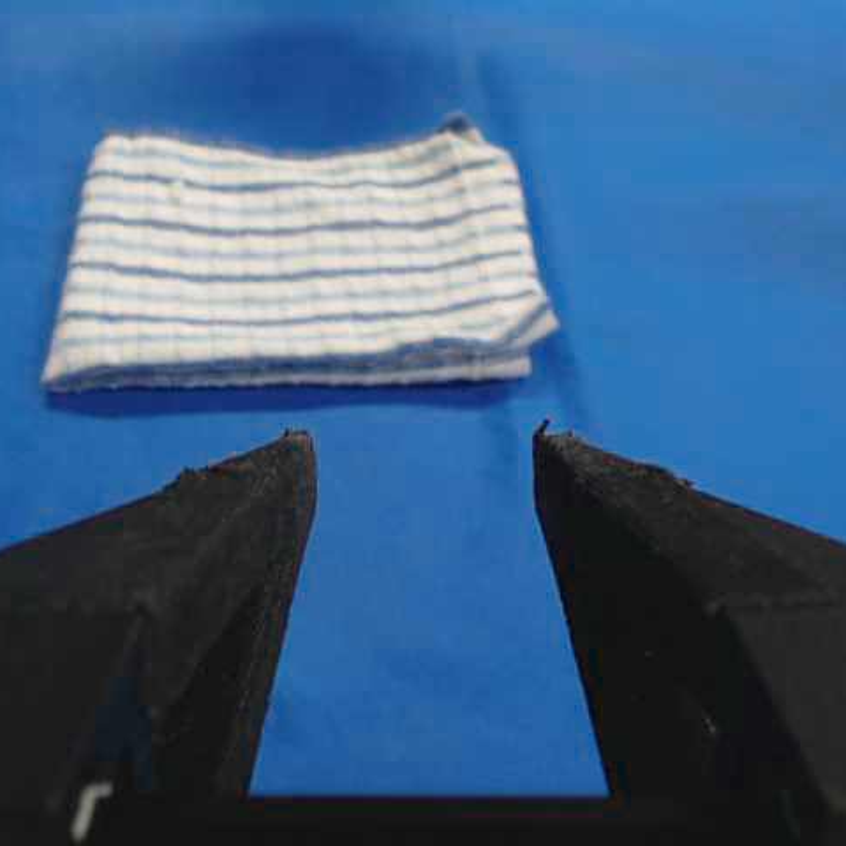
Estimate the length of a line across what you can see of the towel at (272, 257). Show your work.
Real size ≈ 18.3 cm
Endpoints: (69, 267), (530, 246)
Apparent size = √((530 − 69)² + (267 − 246)²) = 461 px
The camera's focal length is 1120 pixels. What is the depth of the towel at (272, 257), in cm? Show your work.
Depth = focal length × real size ÷ apparent size = 1120 × 18.3 ÷ 461 = 44.5 cm
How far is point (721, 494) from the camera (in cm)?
39.2
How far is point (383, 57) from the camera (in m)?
0.590
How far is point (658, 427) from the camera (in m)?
0.413
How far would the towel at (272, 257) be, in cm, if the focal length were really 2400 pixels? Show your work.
Depth = focal length × real size ÷ apparent size = 2400 × 18.3 ÷ 461 = 95.3 cm
